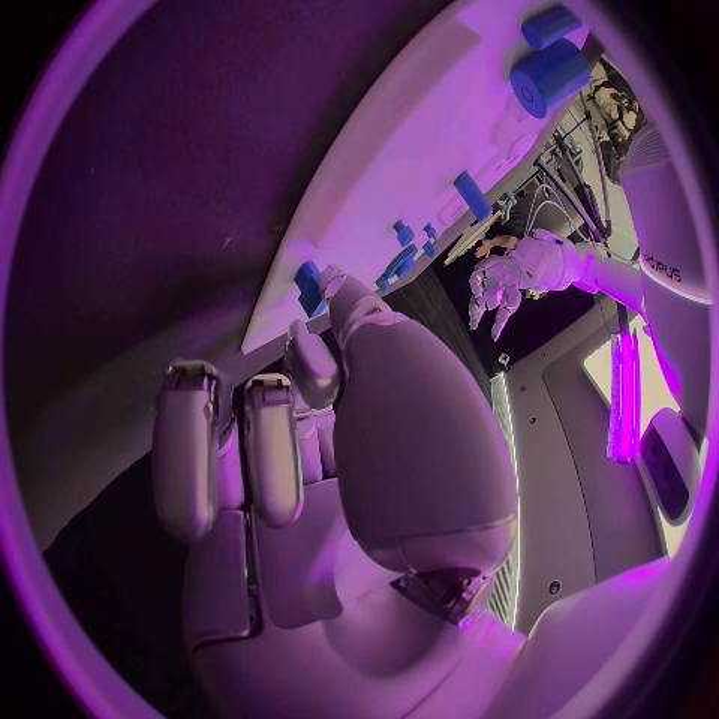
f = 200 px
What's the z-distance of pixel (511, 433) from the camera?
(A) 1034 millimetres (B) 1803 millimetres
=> (B) 1803 millimetres
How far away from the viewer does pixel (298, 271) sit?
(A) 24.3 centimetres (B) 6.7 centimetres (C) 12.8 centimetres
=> (C) 12.8 centimetres
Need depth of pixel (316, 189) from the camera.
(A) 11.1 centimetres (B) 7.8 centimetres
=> (B) 7.8 centimetres
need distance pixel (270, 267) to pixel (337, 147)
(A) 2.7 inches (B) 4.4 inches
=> (A) 2.7 inches
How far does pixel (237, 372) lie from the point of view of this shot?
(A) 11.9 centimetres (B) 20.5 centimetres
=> (B) 20.5 centimetres
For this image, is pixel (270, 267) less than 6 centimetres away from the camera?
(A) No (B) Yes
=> (A) No
